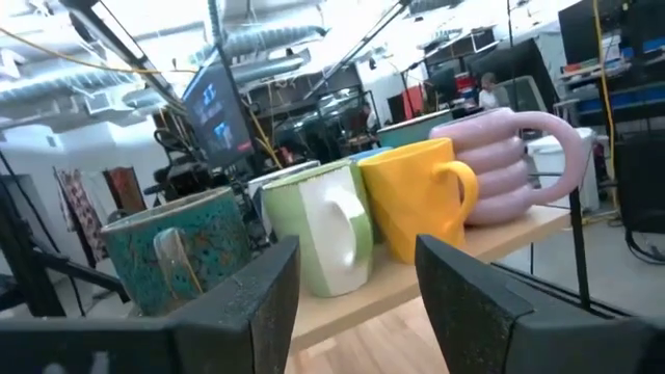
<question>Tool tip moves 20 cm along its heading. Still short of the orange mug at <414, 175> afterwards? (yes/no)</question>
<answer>no</answer>
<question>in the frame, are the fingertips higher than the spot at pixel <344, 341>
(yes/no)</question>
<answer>yes</answer>
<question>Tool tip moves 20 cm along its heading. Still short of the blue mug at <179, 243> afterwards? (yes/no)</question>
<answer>no</answer>
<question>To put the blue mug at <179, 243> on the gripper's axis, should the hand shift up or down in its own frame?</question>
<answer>down</answer>
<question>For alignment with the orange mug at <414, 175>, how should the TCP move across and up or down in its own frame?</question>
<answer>right by 5.7 cm and down by 3.0 cm</answer>
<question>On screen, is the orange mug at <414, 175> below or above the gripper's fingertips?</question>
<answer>above</answer>
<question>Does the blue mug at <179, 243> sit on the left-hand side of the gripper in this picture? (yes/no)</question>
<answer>yes</answer>
